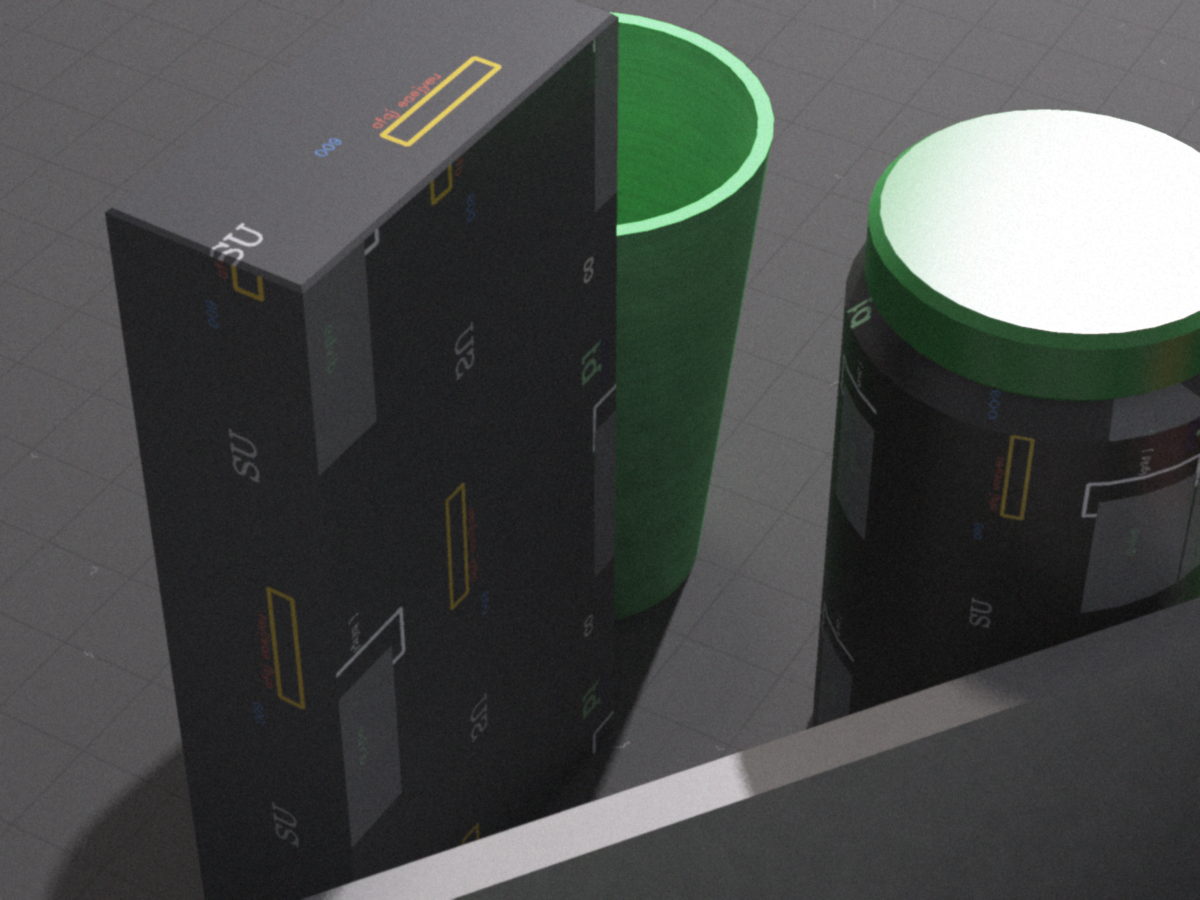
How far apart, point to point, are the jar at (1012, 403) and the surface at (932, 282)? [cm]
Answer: 2.5 cm
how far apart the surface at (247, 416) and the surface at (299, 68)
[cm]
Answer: 6.0 cm
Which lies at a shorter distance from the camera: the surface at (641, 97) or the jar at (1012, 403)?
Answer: the jar at (1012, 403)
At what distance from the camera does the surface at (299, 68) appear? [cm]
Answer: 44.9 cm
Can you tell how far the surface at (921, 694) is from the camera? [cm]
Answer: 48.5 cm
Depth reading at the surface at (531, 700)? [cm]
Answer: 53.5 cm
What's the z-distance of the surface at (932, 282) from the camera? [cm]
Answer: 47.2 cm
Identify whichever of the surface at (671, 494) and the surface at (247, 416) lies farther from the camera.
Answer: the surface at (671, 494)
